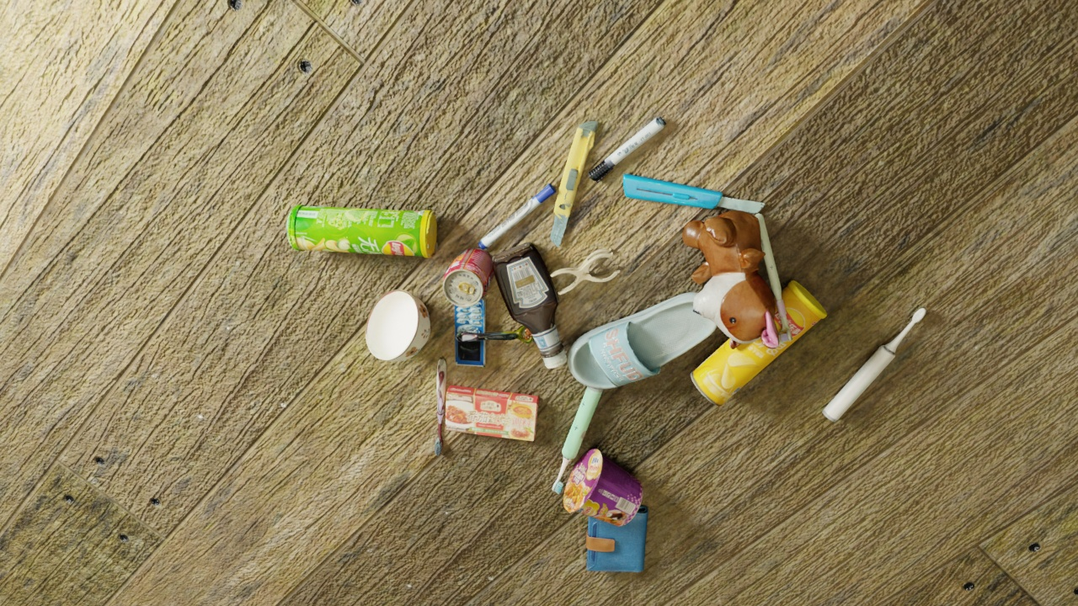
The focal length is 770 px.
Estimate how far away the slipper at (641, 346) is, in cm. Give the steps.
Edges: (571, 373), (708, 319)
True size across the line of sight ≈ 22.6 cm
Size in pixels = √((708 − 571)² + (373 − 319)²) = 147 px
Depth = focal length × true size / size in pixels = 770 × 22.6 / 147 = 118.4 cm
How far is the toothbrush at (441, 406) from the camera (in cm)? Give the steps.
Edges: (441, 358), (439, 455)
True size across the line of sight ≈ 16.4 cm
Size in pixels = √((441 − 439)² + (455 − 358)²) = 97 px
Depth = focal length × true size / size in pixels = 770 × 16.4 / 97 = 130.2 cm
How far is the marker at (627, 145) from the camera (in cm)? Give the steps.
Edges: (590, 179), (664, 119)
True size across the line of sight ≈ 13.5 cm
Size in pixels = √((664 − 590)² + (179 − 119)²) = 95 px
Depth = focal length × true size / size in pixels = 770 × 13.5 / 95 = 109.4 cm
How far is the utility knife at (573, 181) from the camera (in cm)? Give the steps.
Edges: (591, 121), (552, 242)
True size across the line of sight ≈ 18.7 cm
Size in pixels = √((591 − 552)² + (242 − 121)²) = 127 px
Depth = focal length × true size / size in pixels = 770 × 18.7 / 127 = 113.4 cm
